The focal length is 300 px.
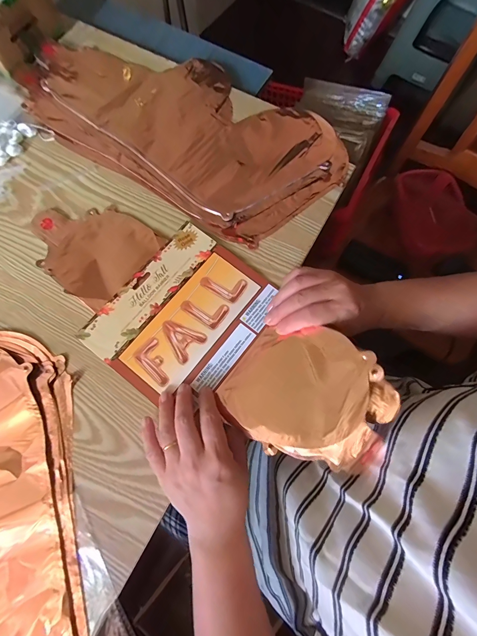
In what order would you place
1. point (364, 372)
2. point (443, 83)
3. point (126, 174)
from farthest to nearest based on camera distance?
point (443, 83) → point (126, 174) → point (364, 372)

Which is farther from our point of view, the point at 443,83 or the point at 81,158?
the point at 443,83

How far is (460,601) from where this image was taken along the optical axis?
0.498 ft

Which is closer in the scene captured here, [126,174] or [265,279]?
[265,279]

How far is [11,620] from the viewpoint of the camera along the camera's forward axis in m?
0.27

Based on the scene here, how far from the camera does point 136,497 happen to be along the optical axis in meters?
0.30

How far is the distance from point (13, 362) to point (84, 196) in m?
0.23

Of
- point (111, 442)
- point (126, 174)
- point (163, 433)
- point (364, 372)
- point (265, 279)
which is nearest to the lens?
point (364, 372)

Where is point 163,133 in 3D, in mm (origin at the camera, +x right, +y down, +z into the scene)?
(-106, -260, 423)

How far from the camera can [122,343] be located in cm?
34.2

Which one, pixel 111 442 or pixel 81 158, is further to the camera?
pixel 81 158

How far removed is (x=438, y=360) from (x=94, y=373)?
700 millimetres

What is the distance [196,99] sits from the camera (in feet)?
1.45

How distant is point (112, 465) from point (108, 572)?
93 mm

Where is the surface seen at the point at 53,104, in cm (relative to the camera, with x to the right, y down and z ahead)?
(-27.0, -31.1, 43.8)

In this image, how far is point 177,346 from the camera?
342mm

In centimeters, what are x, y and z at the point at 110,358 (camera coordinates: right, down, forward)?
(-14.3, 4.6, 33.6)

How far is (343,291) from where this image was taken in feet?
1.01

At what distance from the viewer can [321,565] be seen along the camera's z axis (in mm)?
224

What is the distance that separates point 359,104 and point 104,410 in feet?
2.82

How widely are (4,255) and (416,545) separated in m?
0.50

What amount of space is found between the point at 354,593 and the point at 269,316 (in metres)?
0.23

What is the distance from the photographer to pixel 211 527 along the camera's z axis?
0.27 m
